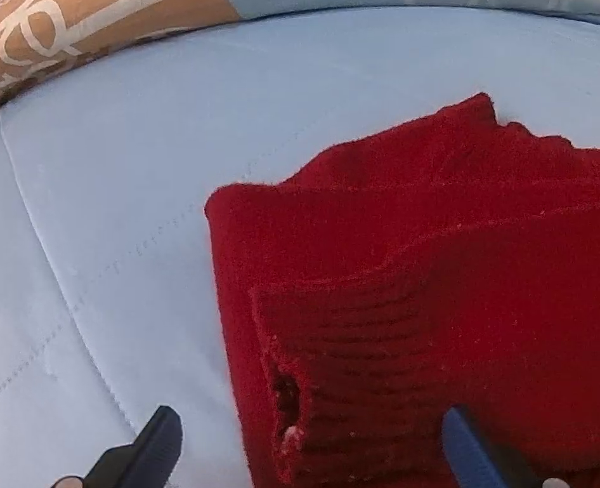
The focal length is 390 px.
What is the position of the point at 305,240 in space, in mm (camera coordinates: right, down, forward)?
(2, -2, 159)

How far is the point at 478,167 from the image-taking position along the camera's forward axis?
185 mm

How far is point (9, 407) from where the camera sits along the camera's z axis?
6.26 inches

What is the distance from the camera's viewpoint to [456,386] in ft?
0.373

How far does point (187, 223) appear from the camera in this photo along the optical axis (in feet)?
0.698

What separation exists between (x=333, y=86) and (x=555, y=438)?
25.9 centimetres

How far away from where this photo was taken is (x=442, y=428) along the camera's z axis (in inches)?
4.23

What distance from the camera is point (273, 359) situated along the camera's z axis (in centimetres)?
11.9

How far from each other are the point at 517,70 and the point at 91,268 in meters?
0.338

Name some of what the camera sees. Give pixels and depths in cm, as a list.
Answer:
- light blue quilt (41,264): 22.3 cm
- red knitted sweater (529,278): 12.8 cm
- ribbed cuff (345,391): 11.1 cm

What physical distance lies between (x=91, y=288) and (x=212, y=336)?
0.290ft

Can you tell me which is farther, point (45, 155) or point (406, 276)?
point (45, 155)

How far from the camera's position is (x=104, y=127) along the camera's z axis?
317mm

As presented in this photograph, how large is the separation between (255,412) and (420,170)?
0.461 feet

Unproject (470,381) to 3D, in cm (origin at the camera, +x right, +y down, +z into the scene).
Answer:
(5.6, 4.3, 11.4)

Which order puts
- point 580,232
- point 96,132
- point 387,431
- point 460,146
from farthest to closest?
1. point 96,132
2. point 460,146
3. point 580,232
4. point 387,431

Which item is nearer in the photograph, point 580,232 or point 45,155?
point 580,232

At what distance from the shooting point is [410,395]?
0.113m
